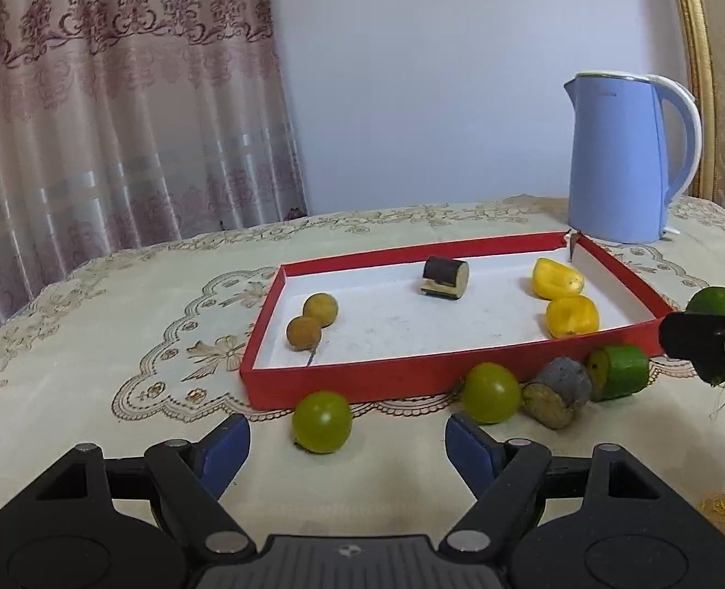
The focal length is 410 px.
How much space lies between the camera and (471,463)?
0.113m

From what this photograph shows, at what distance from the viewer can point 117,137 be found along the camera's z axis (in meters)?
0.858

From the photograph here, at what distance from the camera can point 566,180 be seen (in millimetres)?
1154

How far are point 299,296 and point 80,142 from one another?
771 millimetres

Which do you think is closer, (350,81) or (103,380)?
(103,380)

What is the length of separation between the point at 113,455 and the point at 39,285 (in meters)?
0.725

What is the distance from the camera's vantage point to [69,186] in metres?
0.767

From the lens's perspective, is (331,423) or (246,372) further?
(246,372)

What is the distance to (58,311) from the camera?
498mm

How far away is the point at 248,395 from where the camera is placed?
27.9 cm

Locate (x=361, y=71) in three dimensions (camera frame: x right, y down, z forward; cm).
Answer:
(0.0, -72.3, 119.7)

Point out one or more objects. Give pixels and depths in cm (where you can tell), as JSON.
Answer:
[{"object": "blue electric kettle", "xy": [622, 160], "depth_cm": 44.2}, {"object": "green cucumber chunk", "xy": [620, 371], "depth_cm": 21.4}, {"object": "cream lace cloth", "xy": [104, 341]}, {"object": "patterned curtain", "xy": [76, 94], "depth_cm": 69.7}, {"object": "red tray", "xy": [352, 380], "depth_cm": 24.8}]

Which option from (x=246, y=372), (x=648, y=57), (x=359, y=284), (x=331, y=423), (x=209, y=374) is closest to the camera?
(x=331, y=423)

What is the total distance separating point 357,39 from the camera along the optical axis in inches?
45.26

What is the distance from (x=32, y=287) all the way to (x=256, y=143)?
33.22 inches

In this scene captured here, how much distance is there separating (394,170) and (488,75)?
442 millimetres

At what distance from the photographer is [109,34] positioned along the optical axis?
2.520 ft

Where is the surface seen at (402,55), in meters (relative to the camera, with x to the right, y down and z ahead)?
(0.130, -0.747, 1.132)
